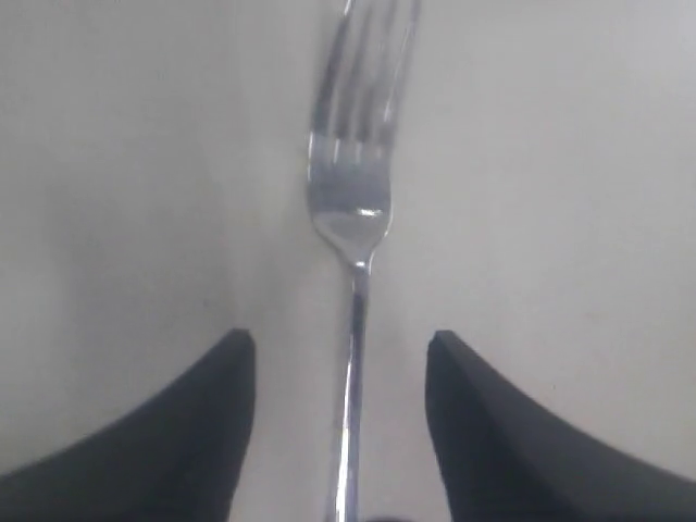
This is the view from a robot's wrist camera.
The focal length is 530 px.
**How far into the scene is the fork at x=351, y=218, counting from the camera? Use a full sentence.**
Along the camera's viewing axis, the fork at x=351, y=218 is 169 mm out.

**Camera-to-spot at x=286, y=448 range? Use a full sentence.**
Measured from the camera, the spot at x=286, y=448 is 163 mm away.

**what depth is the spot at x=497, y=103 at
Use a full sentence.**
Measured from the camera, the spot at x=497, y=103 is 186 mm away.

